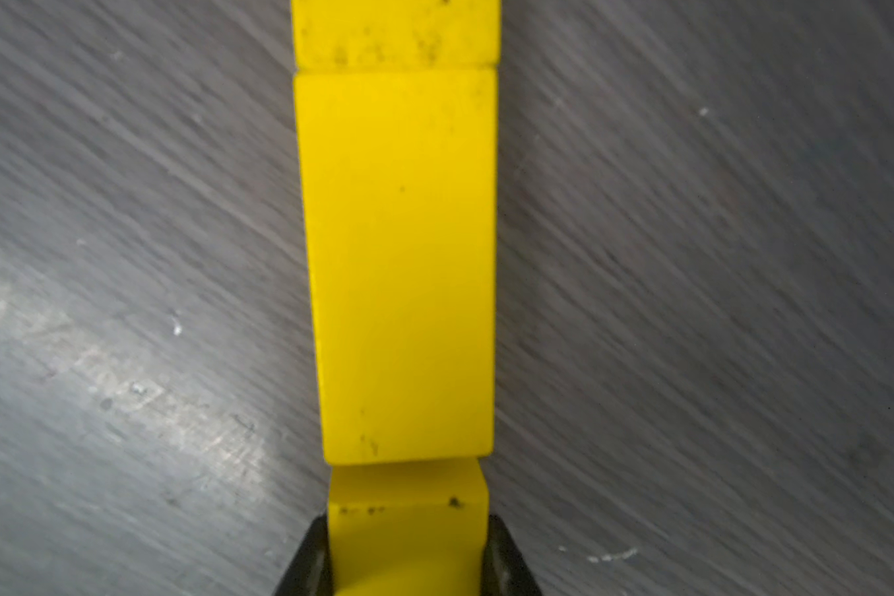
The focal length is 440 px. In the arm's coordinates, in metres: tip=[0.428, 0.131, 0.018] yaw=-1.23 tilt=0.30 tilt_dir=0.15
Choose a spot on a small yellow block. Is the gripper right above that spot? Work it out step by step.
Small yellow block: pixel (408, 571)
Going straight down, the gripper lands at: (418, 536)
Gap right in the image ~ -0.003 m
Gap up in the image ~ 0.004 m
Image right, in the arm's axes = (cos(yaw), sin(yaw)) = (cos(-1.23), sin(-1.23)) = (0.334, -0.942)
Image up, in the arm's axes = (-sin(yaw), cos(yaw)) = (0.942, 0.334)
Move = gap right * image right + gap up * image up = -0.003 * (0.334, -0.942) + 0.004 * (0.942, 0.334) = (0.003, 0.004) m
Goal = tip + move = (0.428, 0.131) + (0.003, 0.004) = (0.431, 0.135) m
Length of the move = sqrt(0.003**2 + 0.004**2) = 0.005 m
Lined up (within 0.02 m)? 0.005 < 0.02, so yes
